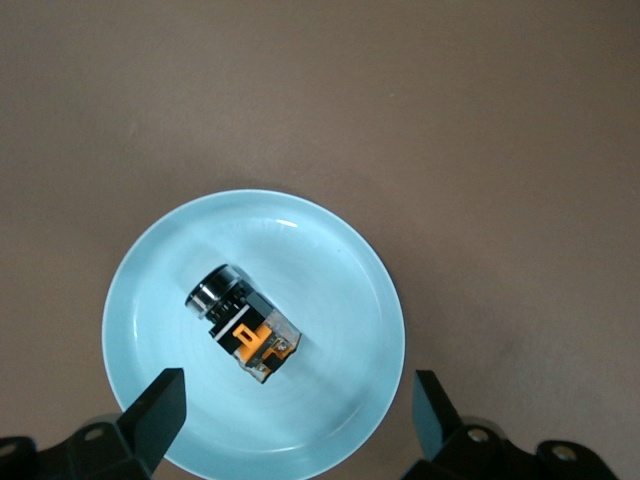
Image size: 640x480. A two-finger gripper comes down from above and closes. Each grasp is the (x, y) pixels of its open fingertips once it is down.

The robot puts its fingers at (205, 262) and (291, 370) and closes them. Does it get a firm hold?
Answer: Yes

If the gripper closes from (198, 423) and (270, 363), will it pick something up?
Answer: No

